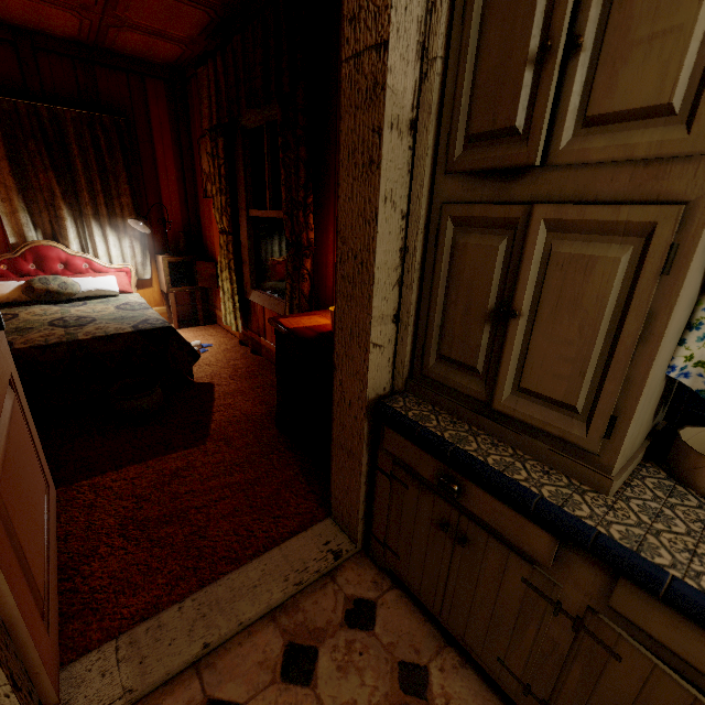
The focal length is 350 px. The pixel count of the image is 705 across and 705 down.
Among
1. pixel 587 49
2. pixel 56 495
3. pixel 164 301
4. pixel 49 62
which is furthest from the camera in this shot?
pixel 164 301

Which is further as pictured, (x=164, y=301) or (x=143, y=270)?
(x=164, y=301)

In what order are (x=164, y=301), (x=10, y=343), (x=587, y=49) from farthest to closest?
(x=164, y=301)
(x=10, y=343)
(x=587, y=49)

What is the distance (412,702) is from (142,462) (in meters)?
1.85

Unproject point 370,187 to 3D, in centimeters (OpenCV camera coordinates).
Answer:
(6, -52, 111)

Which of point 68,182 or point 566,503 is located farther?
point 68,182

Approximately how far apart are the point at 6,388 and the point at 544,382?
189 cm

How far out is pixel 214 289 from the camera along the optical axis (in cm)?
465

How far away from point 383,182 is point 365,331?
0.49 metres

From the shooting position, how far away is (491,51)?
0.90 meters

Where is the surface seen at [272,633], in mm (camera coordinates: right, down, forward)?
(-295, 1039, 1301)

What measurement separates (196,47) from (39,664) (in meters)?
4.63

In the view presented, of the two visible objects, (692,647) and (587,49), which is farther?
(587,49)

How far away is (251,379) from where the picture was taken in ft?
10.7

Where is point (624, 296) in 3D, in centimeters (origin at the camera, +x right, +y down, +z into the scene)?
(62, -13, 80)

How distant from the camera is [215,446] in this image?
2.32 meters

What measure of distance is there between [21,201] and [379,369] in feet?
14.3

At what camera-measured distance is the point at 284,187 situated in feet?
8.11

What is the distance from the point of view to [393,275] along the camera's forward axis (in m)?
1.23

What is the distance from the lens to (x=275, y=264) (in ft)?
10.6

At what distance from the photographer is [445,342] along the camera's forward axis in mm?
1205

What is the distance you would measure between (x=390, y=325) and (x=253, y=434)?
5.18 feet

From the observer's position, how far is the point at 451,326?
1175 millimetres
